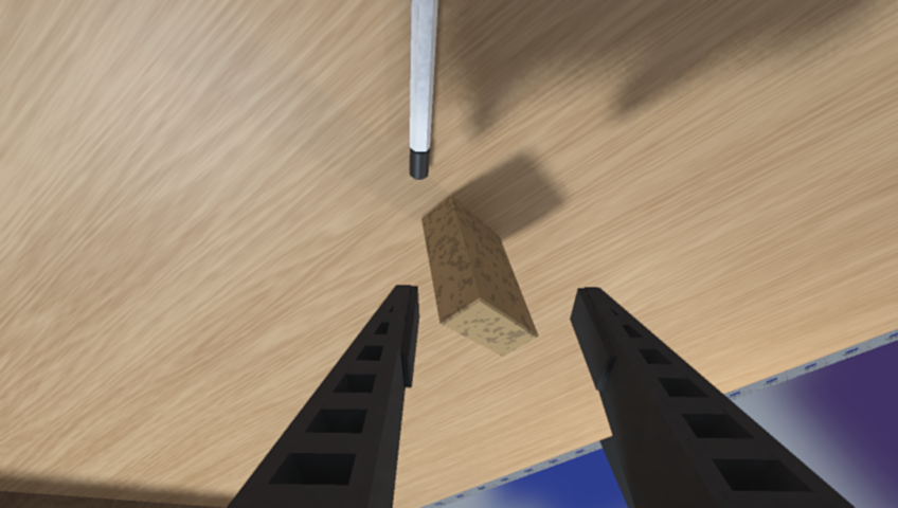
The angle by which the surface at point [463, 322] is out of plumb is 90 degrees.
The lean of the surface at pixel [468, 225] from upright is 0 degrees.
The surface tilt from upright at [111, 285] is 90 degrees.
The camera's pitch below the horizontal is 45 degrees.
